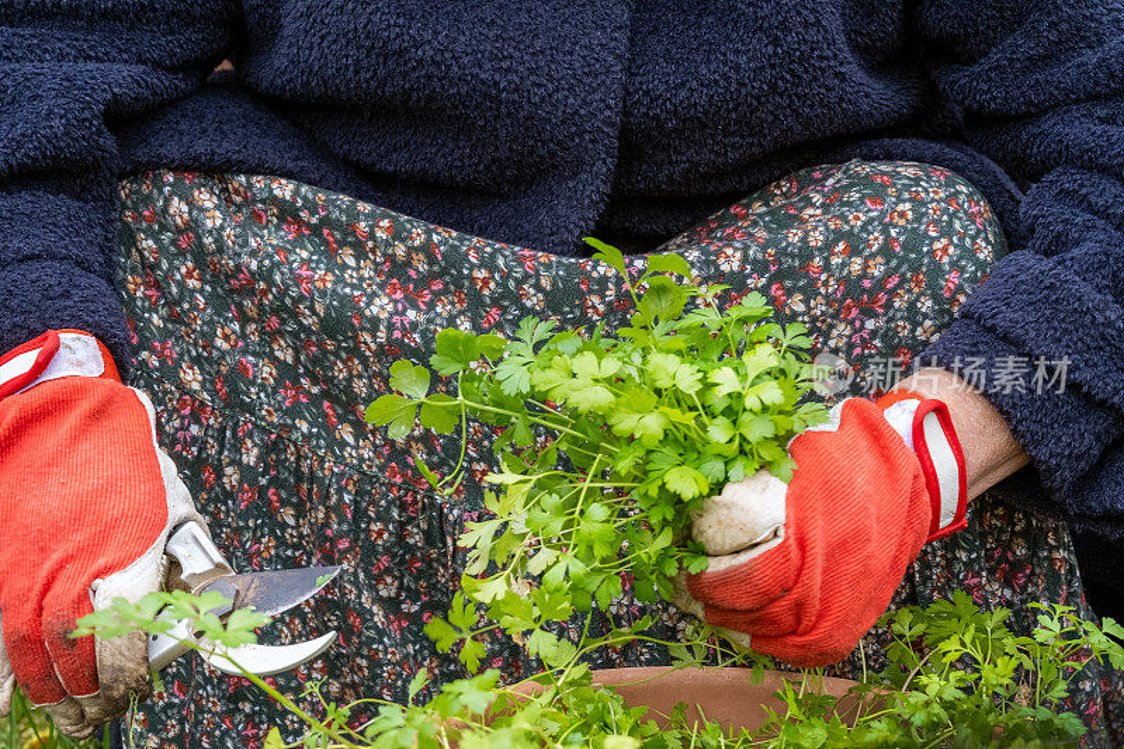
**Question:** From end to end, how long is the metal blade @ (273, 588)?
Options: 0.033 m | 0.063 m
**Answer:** 0.063 m

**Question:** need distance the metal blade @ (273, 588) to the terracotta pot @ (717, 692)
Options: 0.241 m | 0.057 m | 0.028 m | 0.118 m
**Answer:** 0.241 m

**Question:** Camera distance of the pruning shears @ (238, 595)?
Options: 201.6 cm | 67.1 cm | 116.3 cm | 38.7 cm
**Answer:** 67.1 cm

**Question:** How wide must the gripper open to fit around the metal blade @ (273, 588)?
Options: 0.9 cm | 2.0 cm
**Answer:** 2.0 cm

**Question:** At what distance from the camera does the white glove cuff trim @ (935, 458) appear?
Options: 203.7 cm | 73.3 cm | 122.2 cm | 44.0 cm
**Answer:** 73.3 cm

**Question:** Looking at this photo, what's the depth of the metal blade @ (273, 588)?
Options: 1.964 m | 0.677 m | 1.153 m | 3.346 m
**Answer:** 0.677 m

